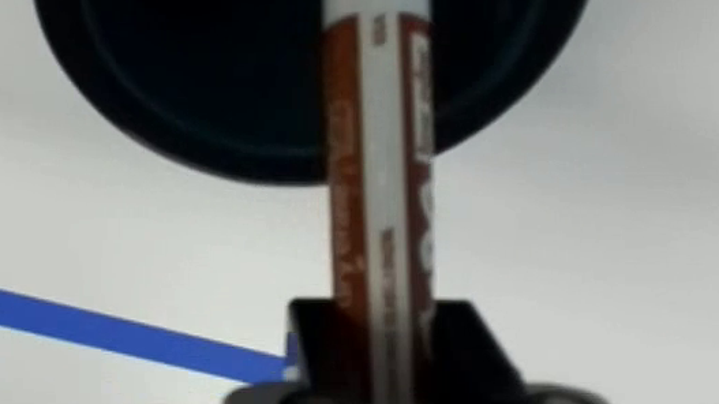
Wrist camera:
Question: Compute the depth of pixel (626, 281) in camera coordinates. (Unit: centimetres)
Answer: Somewhere near 39.3 centimetres.

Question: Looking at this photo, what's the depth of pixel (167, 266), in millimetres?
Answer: It's 375 millimetres away.

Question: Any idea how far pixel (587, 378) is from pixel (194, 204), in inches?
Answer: I'd say 7.5 inches.

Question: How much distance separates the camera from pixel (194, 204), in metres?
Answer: It's roughly 0.352 metres from the lens.

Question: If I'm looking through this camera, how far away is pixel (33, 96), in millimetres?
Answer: Somewhere near 313 millimetres.

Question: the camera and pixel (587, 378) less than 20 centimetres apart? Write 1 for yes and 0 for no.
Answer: 0

